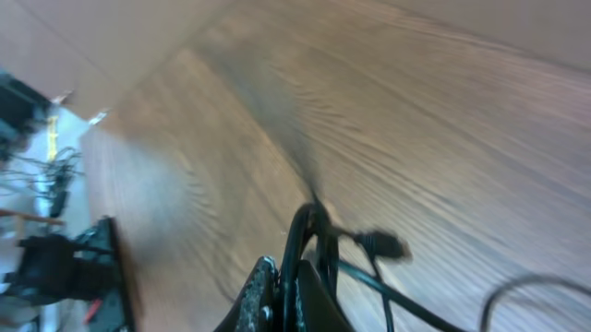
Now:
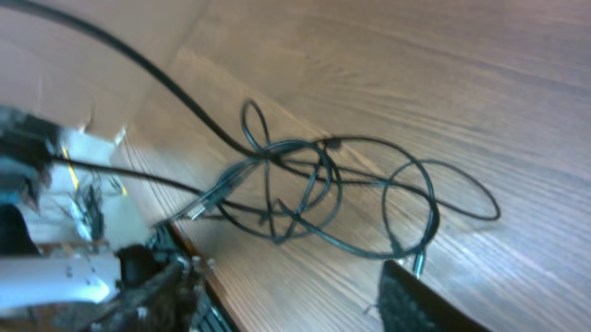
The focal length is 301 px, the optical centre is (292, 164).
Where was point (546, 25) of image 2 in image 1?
[537, 113]
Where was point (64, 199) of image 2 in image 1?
[34, 168]
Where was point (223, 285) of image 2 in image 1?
[144, 304]
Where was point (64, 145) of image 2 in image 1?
[53, 114]
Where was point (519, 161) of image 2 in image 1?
[484, 247]
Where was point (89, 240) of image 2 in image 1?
[45, 216]
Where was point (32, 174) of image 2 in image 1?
[12, 135]
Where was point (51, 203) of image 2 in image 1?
[19, 169]
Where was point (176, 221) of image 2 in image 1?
[122, 220]
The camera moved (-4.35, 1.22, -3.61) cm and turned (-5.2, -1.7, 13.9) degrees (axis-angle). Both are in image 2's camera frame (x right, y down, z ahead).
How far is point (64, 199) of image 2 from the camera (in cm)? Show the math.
In image 1: (34, 168)
Lens distortion: small
With the camera's turn undone = (34, 168) rotated by (5.2, 1.7, -13.9) degrees = (56, 200)
Shift in x = 56 - 64 = -8 px, too small to triangulate
Depth by eye ≈ 277.1 cm
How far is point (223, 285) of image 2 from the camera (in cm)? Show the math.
In image 1: (144, 304)
Lens distortion: small
With the camera's turn undone = (144, 304) rotated by (5.2, 1.7, -13.9) degrees = (193, 299)
Shift in x = 193 - 223 = -30 px
Pixels from centre = 193 - 292 = -99 px
Depth = (focal length * move right - pixels from centre * move ahead) / shift = (301 * (-4.35) - (-99) * (-3.61)) / (-30) = (-1309.35 - 357.39) / (-30) = -1666.74 / (-30) = 55.6 cm
